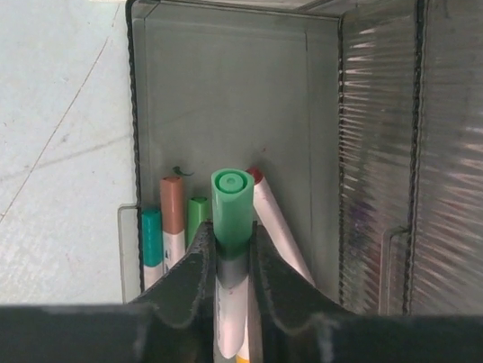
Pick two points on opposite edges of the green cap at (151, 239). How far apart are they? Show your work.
Physical size ≈ 3.3 cm
Edges: (150, 209), (153, 266)
Size in pixels = √((153 − 150)² + (266 − 209)²) = 57 px
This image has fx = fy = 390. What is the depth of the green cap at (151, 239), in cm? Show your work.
Depth = focal length × physical size / size in pixels = 390 × 3.3 / 57 = 22.6 cm
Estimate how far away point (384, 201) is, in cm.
16.1
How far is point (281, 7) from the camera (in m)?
0.204
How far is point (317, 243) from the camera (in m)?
0.264
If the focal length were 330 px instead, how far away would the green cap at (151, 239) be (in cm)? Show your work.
Depth = focal length × physical size / size in pixels = 330 × 3.3 / 57 = 19.1 cm
